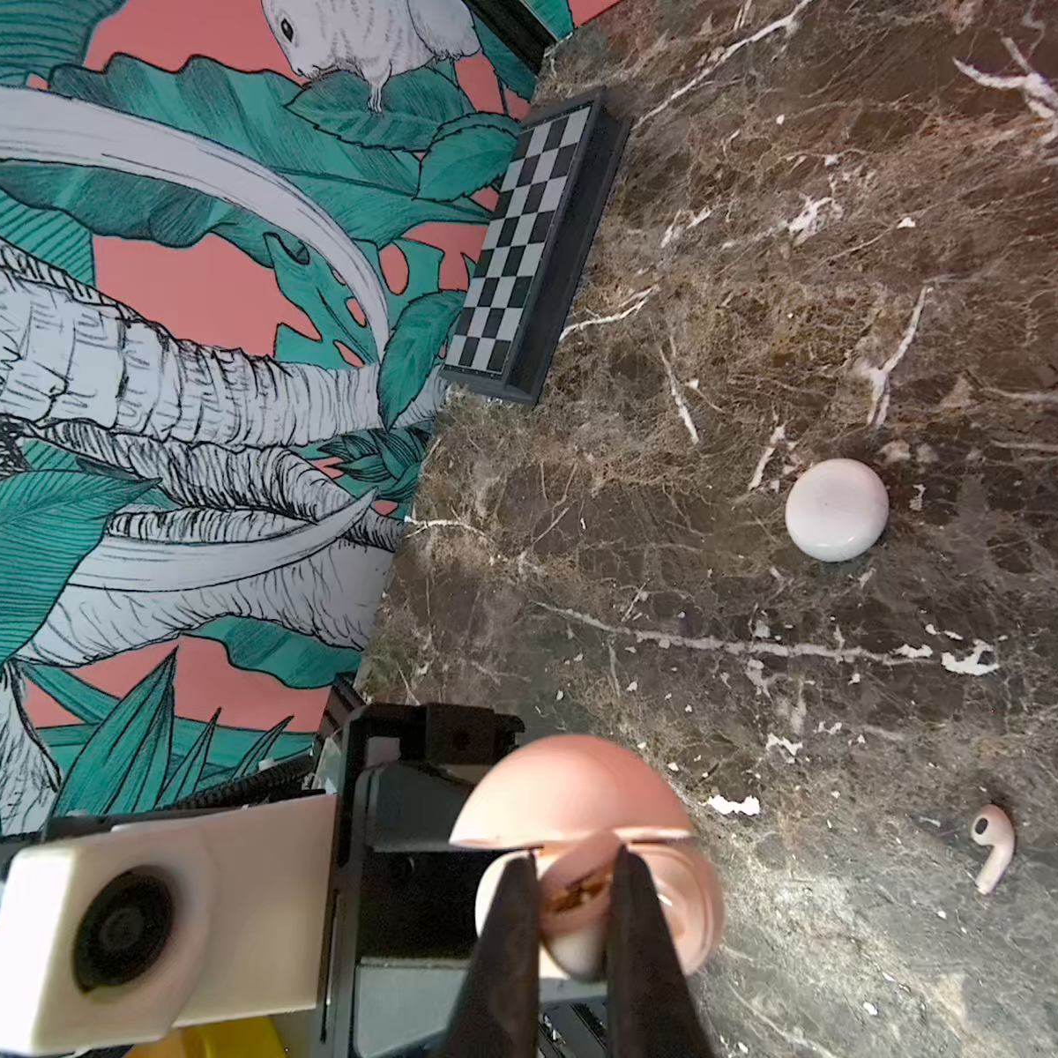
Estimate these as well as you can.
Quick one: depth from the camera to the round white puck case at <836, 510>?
About 11.7 inches.

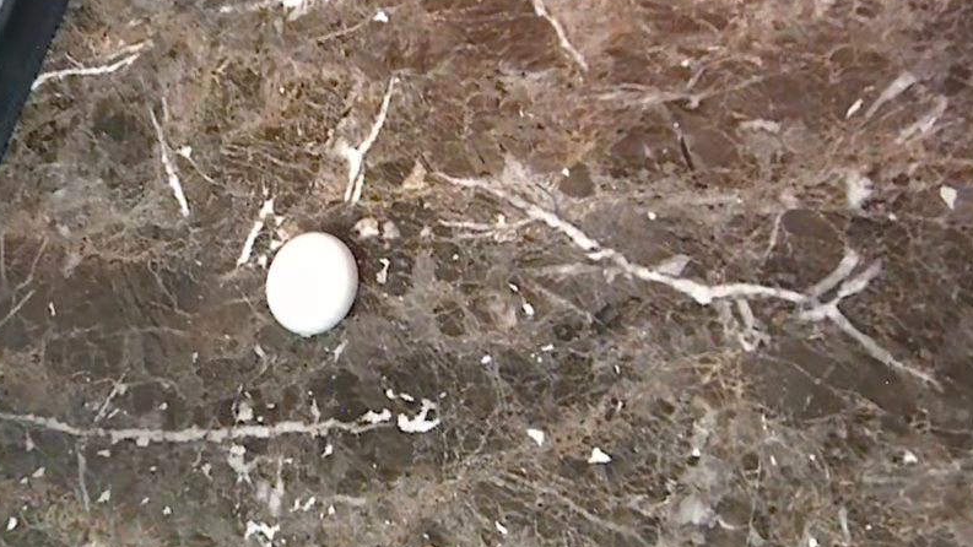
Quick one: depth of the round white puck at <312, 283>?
About 16.3 inches.

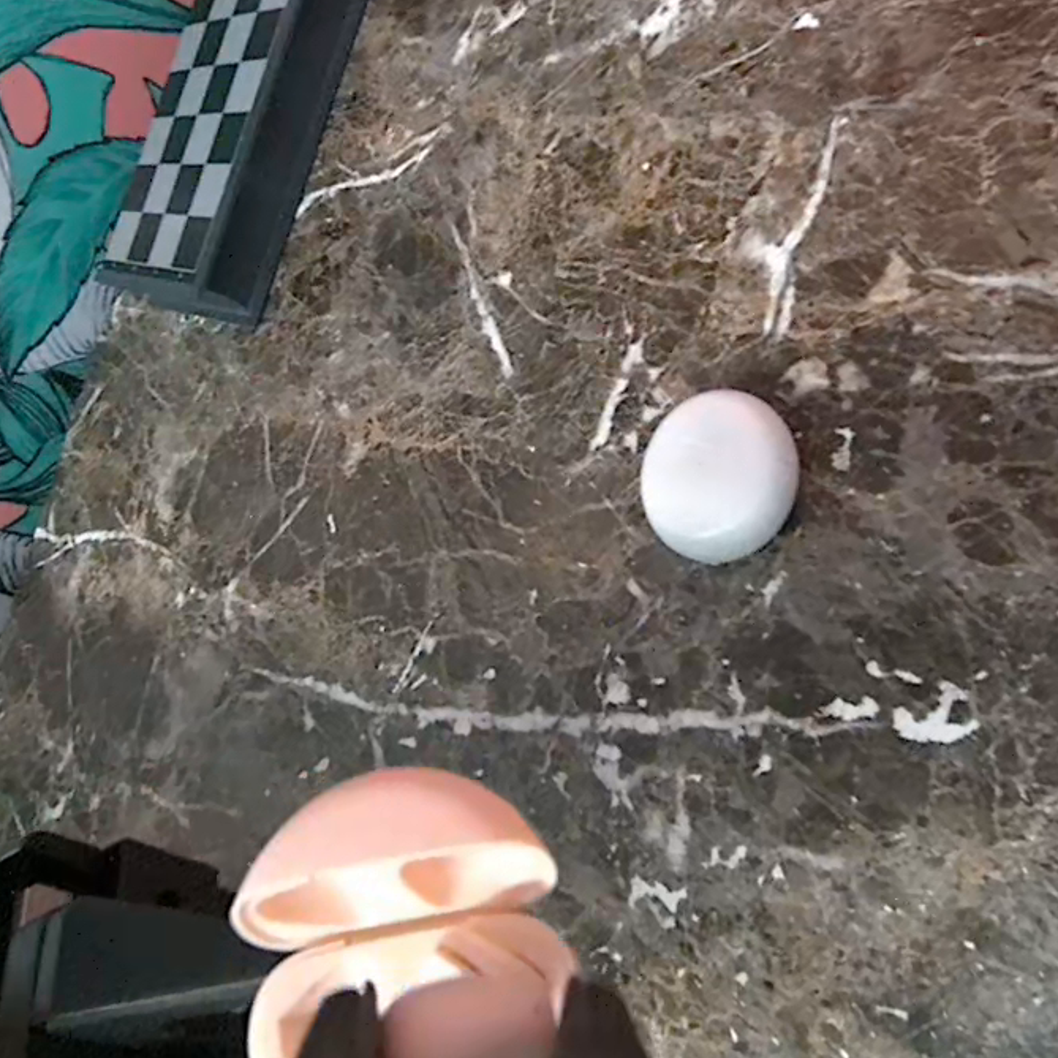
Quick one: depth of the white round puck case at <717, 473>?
About 12.5 inches.

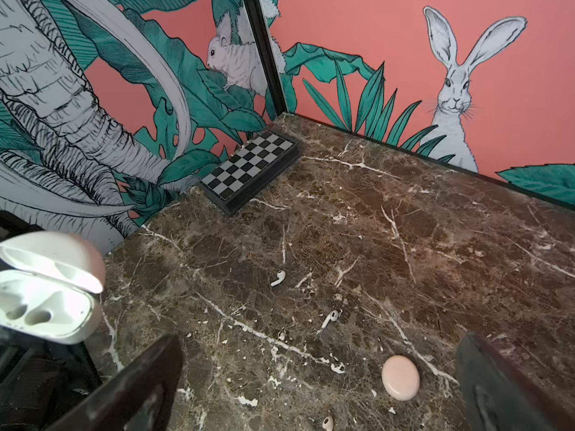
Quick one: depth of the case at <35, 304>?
About 5.1 inches.

